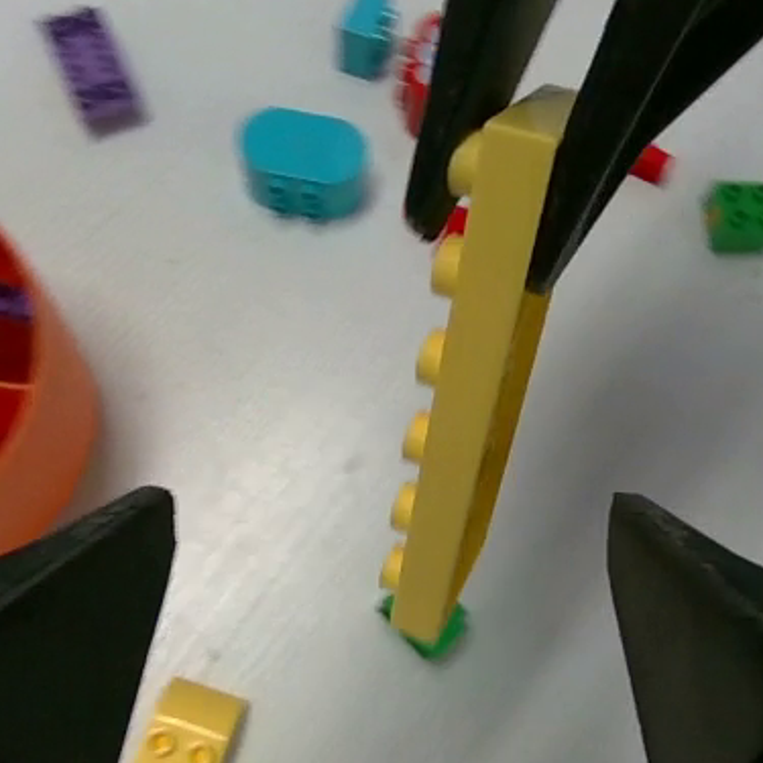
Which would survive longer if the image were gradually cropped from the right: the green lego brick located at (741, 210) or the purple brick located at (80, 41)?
the purple brick

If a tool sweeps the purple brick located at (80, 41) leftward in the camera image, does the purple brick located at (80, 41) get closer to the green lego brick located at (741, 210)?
no

